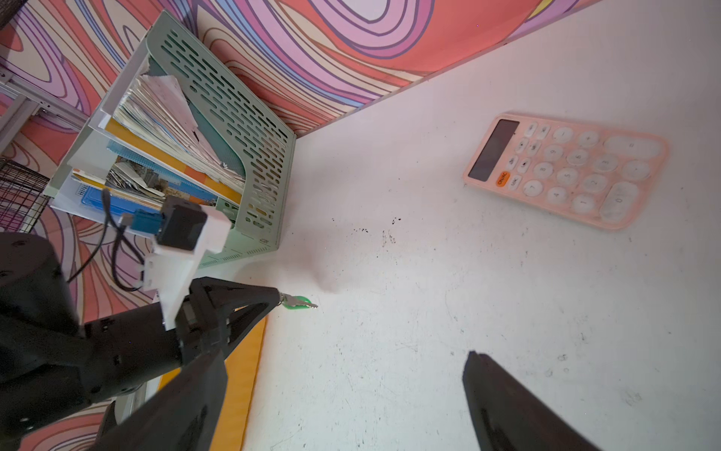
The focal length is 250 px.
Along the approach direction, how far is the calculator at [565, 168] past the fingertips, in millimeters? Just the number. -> 176
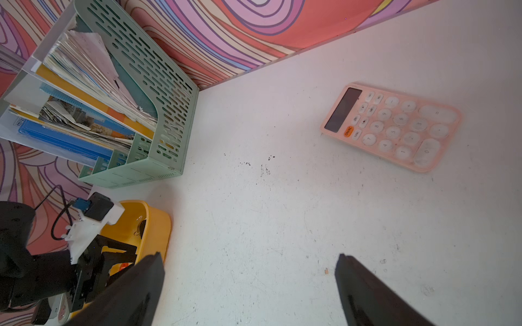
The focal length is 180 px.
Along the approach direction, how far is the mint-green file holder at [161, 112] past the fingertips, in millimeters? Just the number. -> 357
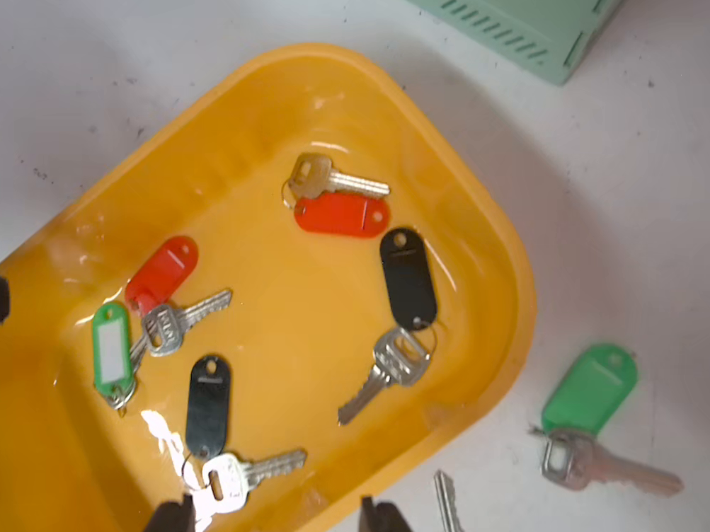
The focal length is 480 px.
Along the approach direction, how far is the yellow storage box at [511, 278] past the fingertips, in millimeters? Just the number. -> 92
